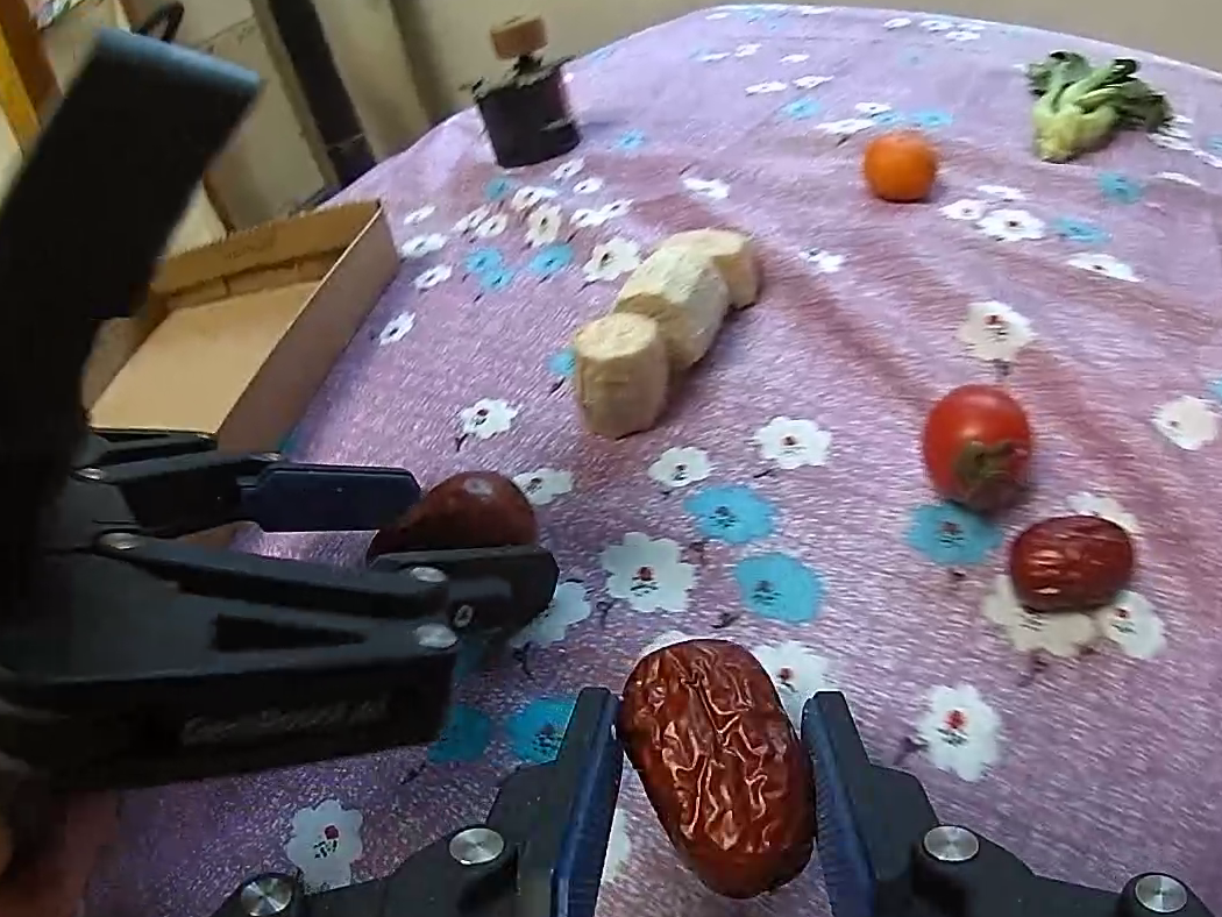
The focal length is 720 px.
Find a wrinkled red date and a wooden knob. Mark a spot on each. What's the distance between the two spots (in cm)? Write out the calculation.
Wrinkled red date: pixel (710, 740), depth ~ 10.7 cm
Wooden knob: pixel (523, 36), depth ~ 34.0 cm
Offset across the image ~ 33.9 cm
Depth offset = 34.0 - 10.7 = 23.3 cm
Distance = sqrt(offset across the image**2 + depth offset**2) = sqrt(33.9**2 + 23.3**2) = 41.1 cm
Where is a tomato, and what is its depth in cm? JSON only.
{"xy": [975, 441], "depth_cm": 15.9}
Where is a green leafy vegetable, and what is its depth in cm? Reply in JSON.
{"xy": [1085, 99], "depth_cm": 29.7}
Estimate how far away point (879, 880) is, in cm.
7.3
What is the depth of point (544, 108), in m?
0.365
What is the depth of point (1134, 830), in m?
0.117
